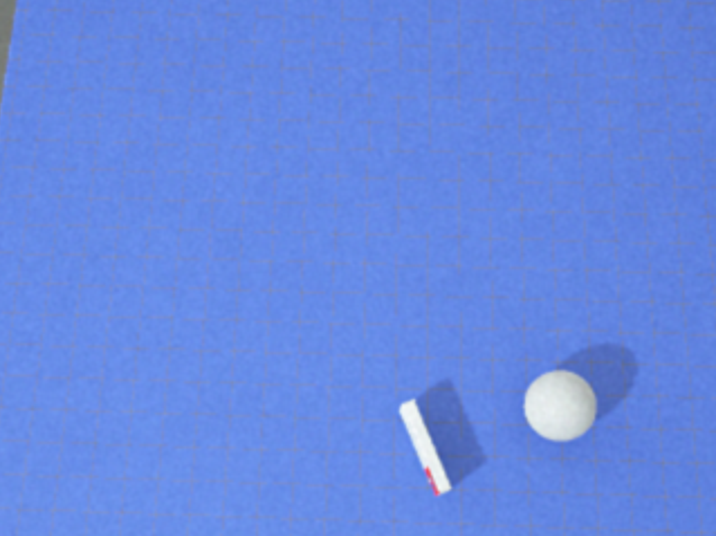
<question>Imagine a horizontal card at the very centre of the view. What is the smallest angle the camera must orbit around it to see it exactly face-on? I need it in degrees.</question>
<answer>20°</answer>
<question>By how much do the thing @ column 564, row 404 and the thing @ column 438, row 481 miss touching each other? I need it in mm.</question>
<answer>57 mm</answer>
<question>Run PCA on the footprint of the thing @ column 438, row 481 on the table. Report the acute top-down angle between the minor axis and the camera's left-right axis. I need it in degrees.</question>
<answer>26°</answer>
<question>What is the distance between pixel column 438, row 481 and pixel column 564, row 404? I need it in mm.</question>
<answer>81 mm</answer>
